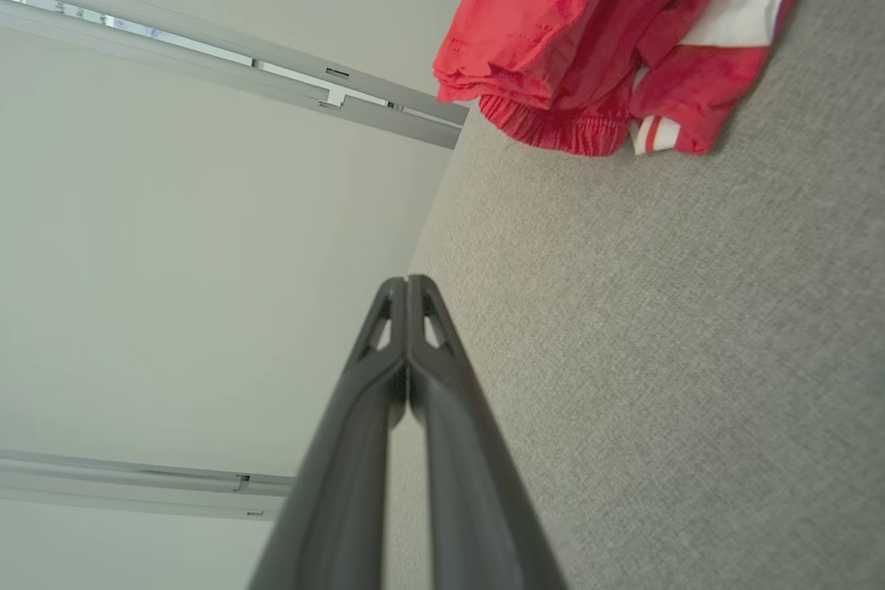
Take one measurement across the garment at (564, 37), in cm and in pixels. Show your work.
True span: about 15.0 cm
Opposite edges: (445, 37), (776, 37)
Span in pixels = 776 - 445 = 331 px
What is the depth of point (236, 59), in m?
0.685
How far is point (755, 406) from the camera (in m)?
0.145
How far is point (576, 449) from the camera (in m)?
0.211
